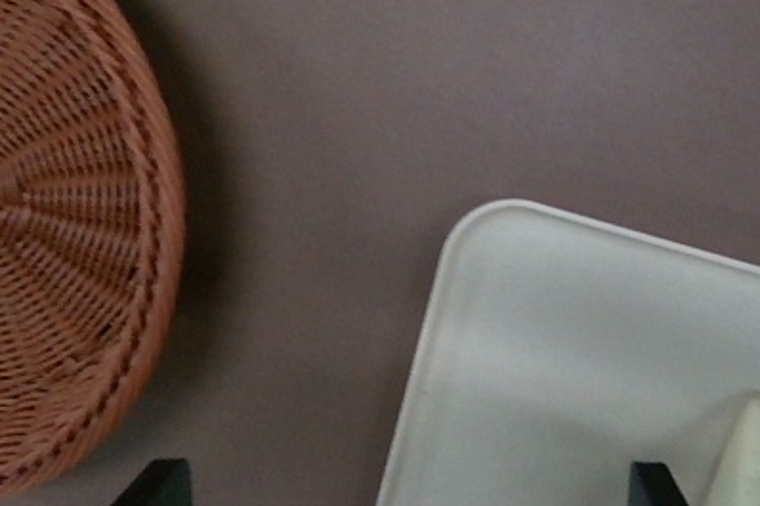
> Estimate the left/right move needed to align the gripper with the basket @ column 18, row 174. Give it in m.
0.215 left
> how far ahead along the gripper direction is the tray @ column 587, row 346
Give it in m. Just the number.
0.172
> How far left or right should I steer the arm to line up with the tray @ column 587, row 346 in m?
0.066 right
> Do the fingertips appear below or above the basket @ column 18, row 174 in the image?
below
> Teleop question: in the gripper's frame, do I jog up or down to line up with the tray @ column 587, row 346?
down
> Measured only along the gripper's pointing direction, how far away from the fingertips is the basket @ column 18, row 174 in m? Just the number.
0.220
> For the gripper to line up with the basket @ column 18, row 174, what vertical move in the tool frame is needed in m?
0.046 up
